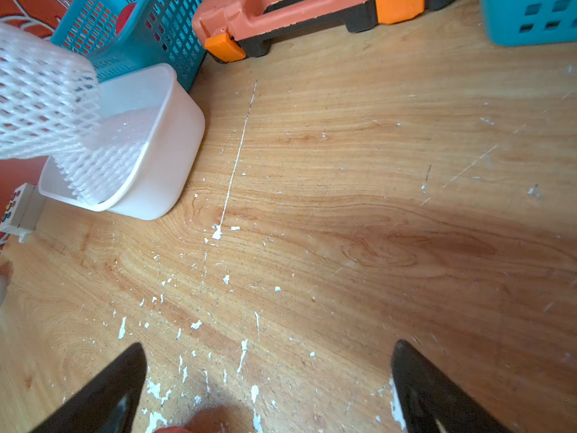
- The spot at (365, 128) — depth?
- About 206 mm.
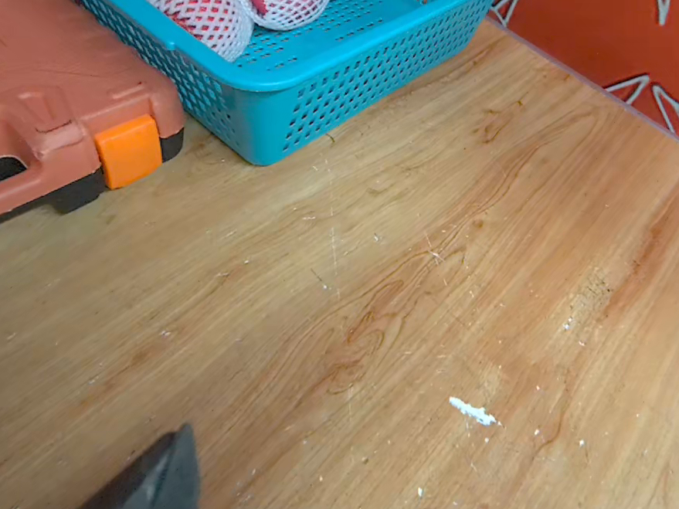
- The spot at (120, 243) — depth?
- About 356 mm.
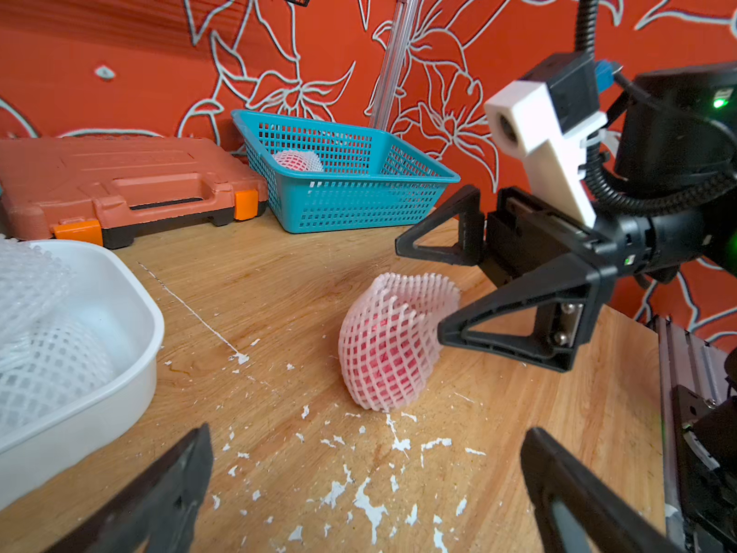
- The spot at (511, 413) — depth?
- About 315 mm.
